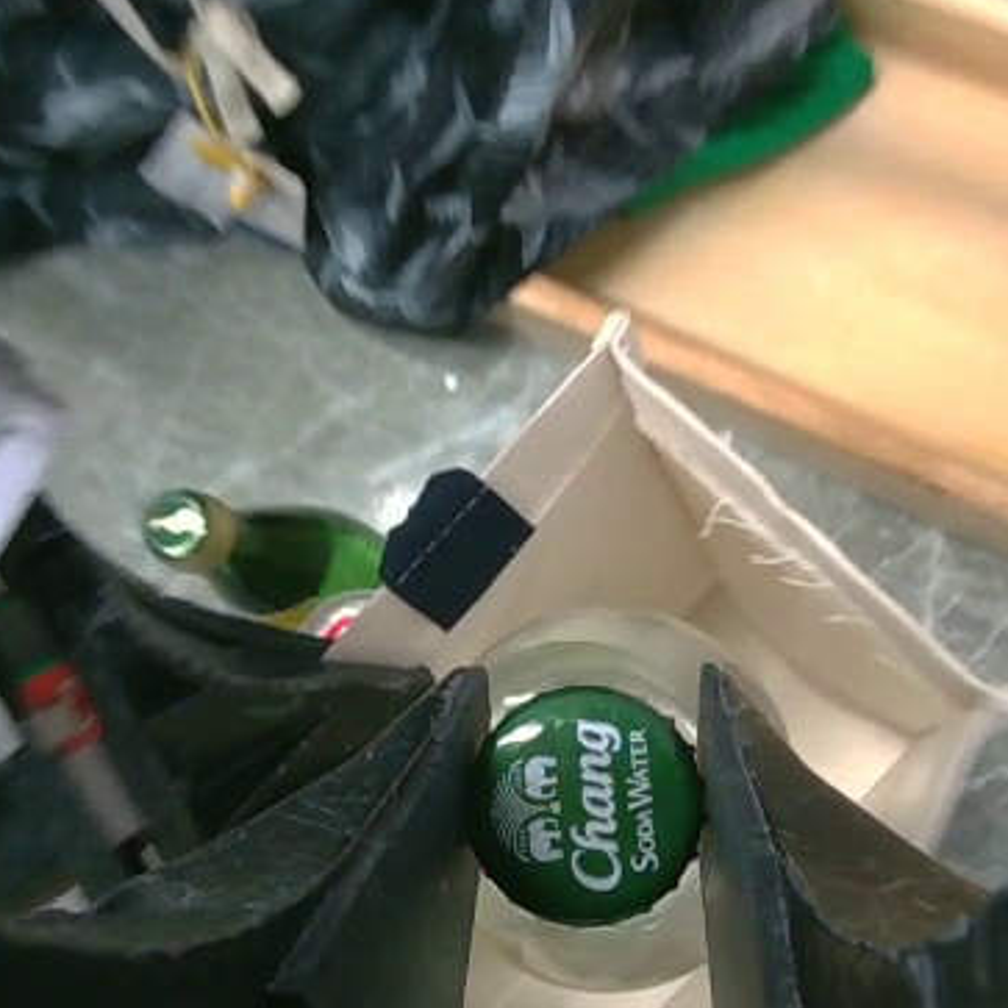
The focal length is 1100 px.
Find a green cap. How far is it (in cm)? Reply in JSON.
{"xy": [603, 848], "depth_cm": 8.5}
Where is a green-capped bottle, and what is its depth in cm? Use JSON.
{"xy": [290, 565], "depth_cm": 42.4}
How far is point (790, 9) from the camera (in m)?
0.506
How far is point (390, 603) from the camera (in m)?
0.289
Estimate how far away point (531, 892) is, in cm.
8.1
